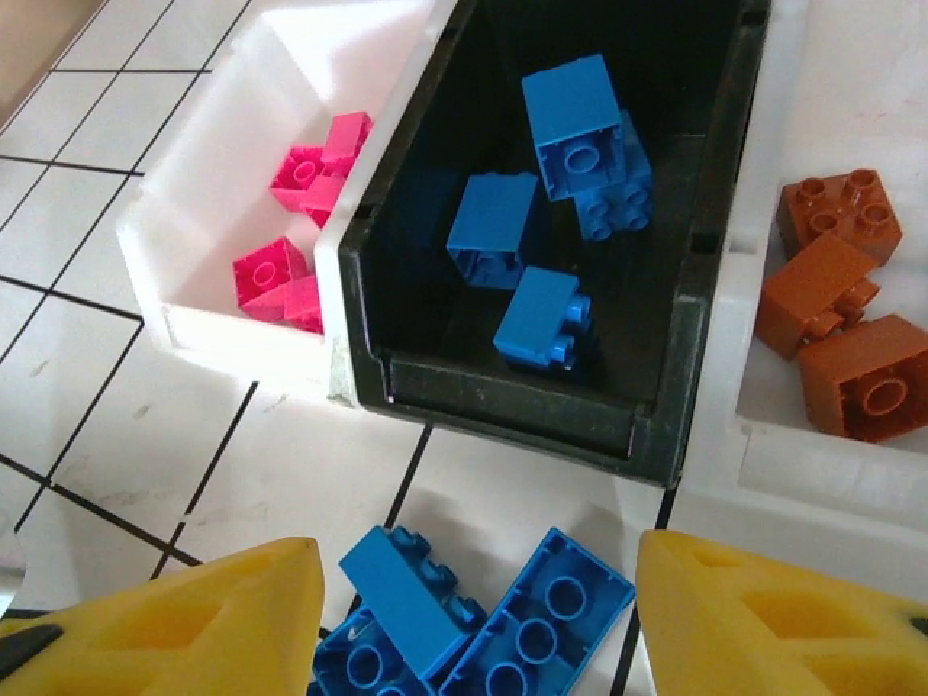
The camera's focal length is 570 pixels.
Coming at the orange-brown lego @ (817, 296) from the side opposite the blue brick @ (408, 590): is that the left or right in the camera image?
right
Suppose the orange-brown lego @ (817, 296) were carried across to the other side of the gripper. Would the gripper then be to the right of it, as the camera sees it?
yes
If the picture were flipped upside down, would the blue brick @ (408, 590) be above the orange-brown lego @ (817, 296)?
yes
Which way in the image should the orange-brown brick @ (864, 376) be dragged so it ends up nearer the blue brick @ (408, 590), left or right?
left
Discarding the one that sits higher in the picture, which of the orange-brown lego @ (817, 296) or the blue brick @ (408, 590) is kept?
the blue brick
